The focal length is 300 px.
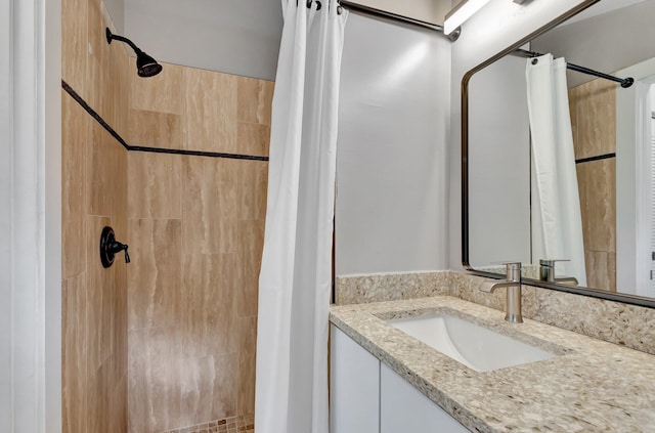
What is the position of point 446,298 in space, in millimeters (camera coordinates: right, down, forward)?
(536, 368, 1344)

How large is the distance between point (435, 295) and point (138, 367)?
1387 mm

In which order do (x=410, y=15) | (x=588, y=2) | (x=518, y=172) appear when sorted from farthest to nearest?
(x=410, y=15) > (x=518, y=172) > (x=588, y=2)

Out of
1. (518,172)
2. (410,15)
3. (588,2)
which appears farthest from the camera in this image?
(410,15)

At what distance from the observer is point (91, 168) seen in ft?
3.02

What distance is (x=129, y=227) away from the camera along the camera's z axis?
4.39ft

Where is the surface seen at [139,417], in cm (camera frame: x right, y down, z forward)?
(-85, 91, 135)

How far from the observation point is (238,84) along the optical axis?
1.53 metres

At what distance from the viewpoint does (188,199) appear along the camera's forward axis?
144cm

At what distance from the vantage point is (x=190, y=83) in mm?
1438

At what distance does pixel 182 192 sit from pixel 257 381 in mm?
899

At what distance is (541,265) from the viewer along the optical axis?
1025 millimetres

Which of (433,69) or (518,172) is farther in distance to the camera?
(433,69)

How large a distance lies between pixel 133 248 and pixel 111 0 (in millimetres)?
999

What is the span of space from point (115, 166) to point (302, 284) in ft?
2.81

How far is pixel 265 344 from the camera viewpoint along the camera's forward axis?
1122 millimetres

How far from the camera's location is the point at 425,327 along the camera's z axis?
3.83 feet

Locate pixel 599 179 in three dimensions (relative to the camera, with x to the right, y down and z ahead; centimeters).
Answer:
(78, -11, 86)

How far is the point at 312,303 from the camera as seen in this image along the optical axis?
118 centimetres

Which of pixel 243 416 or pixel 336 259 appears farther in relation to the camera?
pixel 243 416

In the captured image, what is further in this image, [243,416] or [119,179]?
[243,416]

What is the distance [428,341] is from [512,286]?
37 centimetres

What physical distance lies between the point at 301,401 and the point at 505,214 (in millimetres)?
1097
